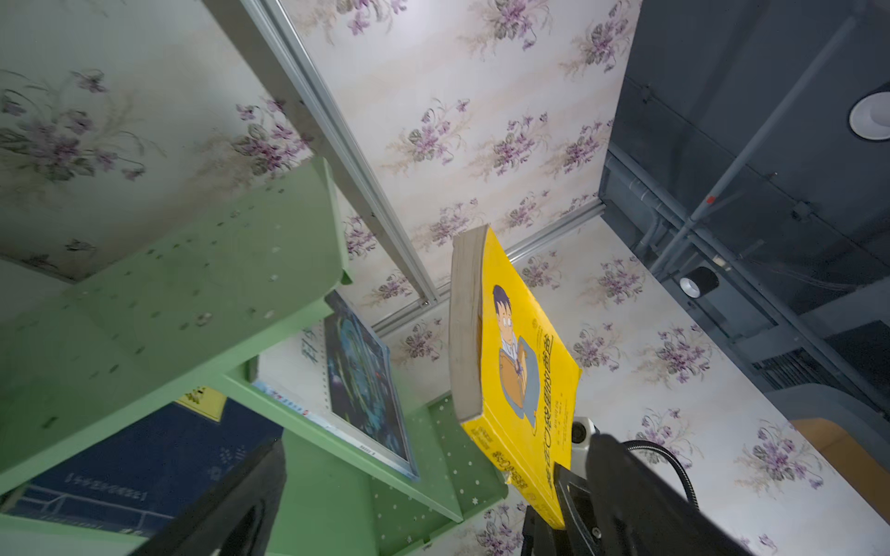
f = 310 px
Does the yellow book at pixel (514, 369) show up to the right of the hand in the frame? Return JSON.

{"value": true}

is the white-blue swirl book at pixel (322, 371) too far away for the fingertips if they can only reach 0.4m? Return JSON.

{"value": false}

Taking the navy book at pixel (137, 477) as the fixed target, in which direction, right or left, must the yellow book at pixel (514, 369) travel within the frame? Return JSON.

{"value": "left"}

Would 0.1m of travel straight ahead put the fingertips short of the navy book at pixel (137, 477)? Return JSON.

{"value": false}

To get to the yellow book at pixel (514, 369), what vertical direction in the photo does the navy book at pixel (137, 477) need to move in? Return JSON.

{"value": "up"}

